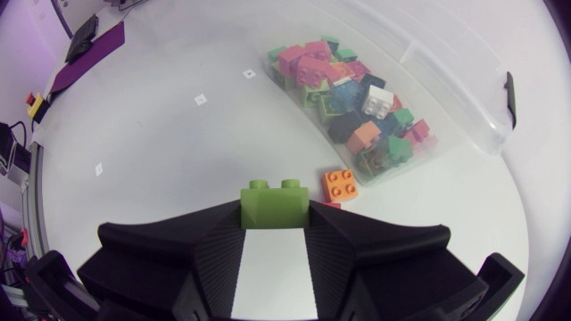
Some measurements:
What is the length of the lime-green studded brick at its widest or tallest, whichever is longer in centimetres? Leave out the unit.

3.2

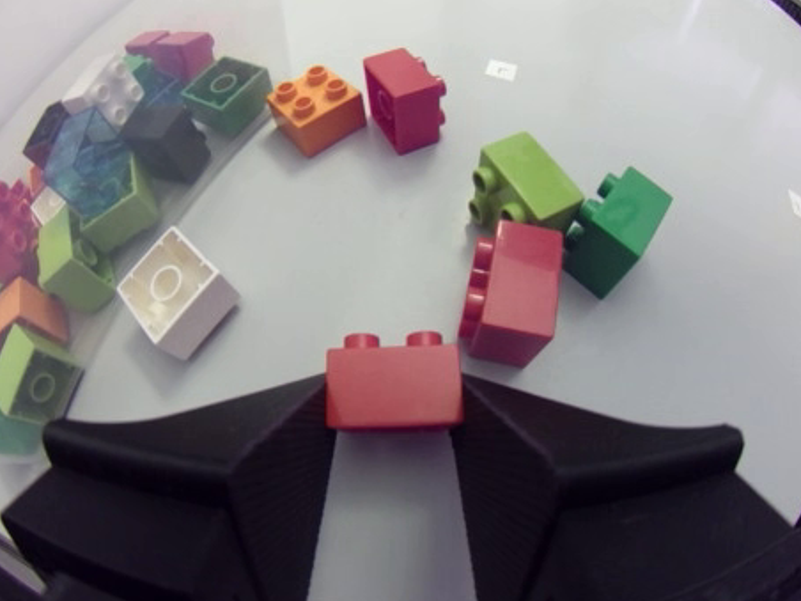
What is the length of the red brick at its widest or tallest, whichever is longer in centimetres? Leave out the unit.

3.2

